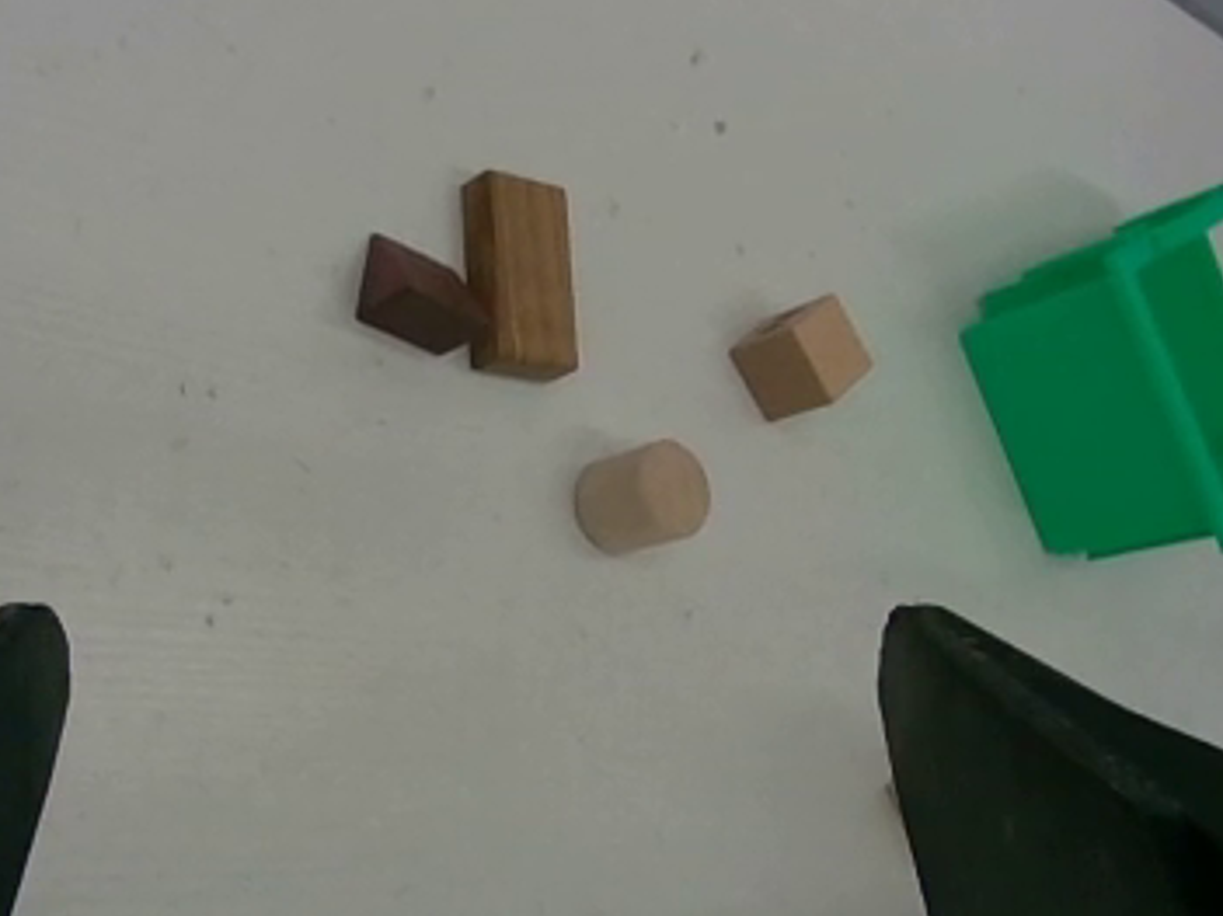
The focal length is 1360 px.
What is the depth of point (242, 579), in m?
0.339
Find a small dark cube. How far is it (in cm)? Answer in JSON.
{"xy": [416, 297], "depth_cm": 37.1}
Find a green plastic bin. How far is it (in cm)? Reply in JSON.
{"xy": [1144, 426], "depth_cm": 51.2}
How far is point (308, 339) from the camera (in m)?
0.367
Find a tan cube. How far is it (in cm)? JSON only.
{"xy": [803, 356], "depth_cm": 44.8}
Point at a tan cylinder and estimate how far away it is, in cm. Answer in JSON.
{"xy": [646, 496], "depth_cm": 39.2}
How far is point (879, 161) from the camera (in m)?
0.553
